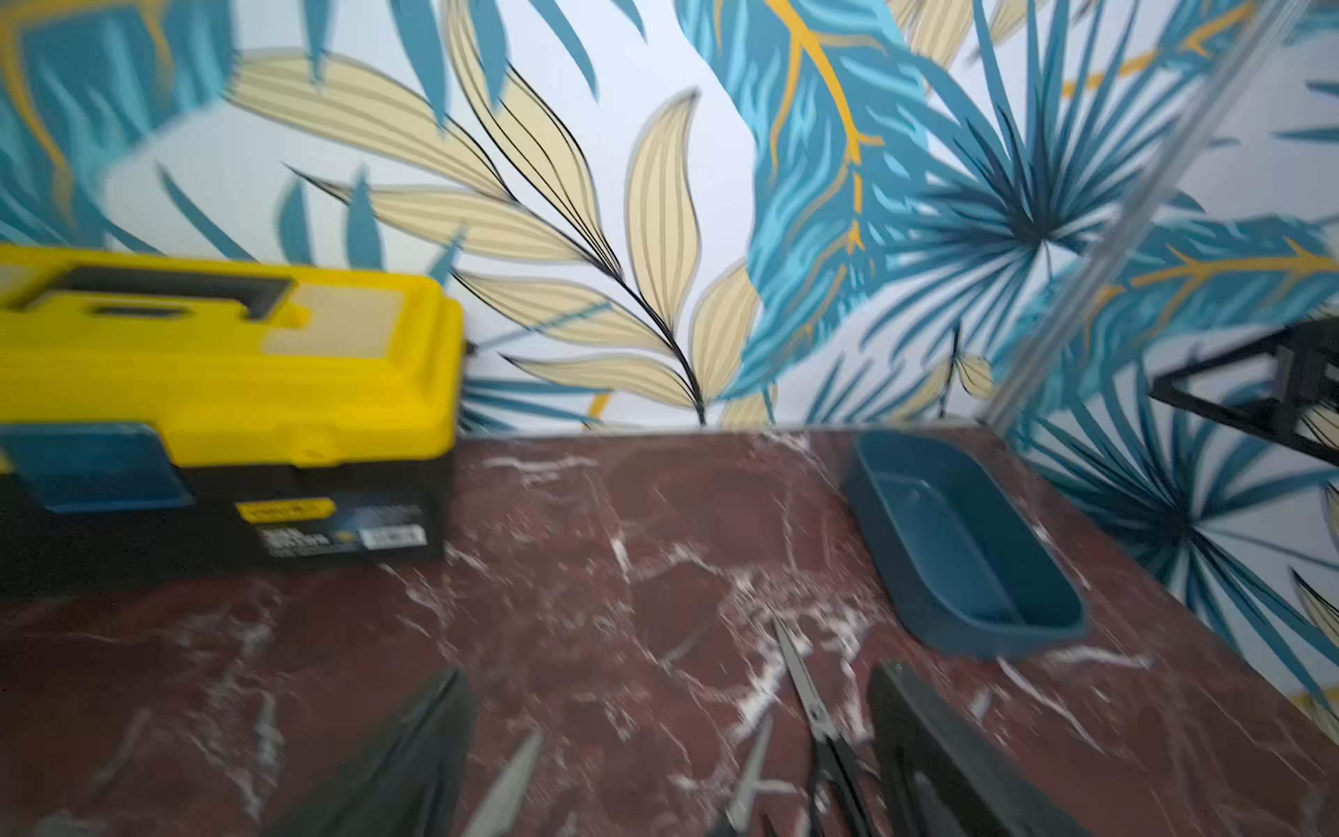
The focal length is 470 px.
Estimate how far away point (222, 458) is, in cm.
27.7
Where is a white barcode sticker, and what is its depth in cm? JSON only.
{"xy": [388, 536], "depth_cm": 36.5}
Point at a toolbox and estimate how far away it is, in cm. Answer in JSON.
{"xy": [230, 405], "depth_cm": 27.2}
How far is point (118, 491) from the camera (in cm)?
27.0
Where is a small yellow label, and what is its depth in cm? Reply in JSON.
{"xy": [314, 507], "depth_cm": 32.9}
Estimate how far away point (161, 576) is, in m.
0.335
